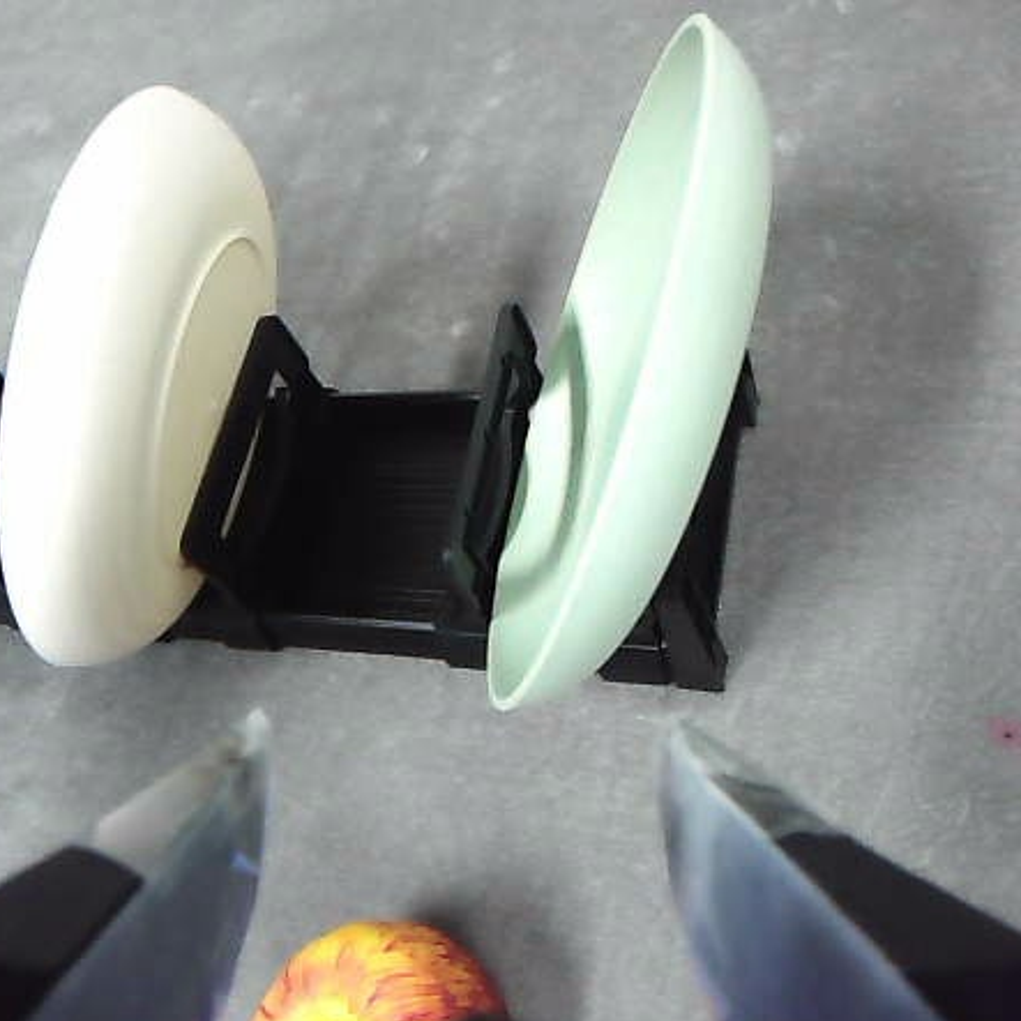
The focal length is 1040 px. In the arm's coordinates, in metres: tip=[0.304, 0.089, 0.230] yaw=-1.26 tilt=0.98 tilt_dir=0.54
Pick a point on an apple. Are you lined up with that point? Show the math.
Apple: at (369, 1015)
Going straight down, the gripper lands at: (693, 1018)
Gap right in the picture ≈ -0.078 m
Gap up in the picture ≈ -0.005 m
Picture right, in the arm's axes = (cos(yaw), sin(yaw)) = (cos(-1.26), sin(-1.26)) = (0.306, -0.952)
Picture up, in the arm's axes = (-sin(yaw), cos(yaw)) = (0.952, 0.306)
Move = gap right × picture right + gap up × picture up = -0.078 × (0.306, -0.952) + (-0.005) × (0.952, 0.306) = (-0.029, 0.073) m
Target = tip + move = (0.304, 0.089) + (-0.029, 0.073) = (0.275, 0.162) m
Length of the move = √((-0.029)² + 0.073²) = 0.079 m
Lined up (within 0.02 m)? 0.079 ≥ 0.02, so no
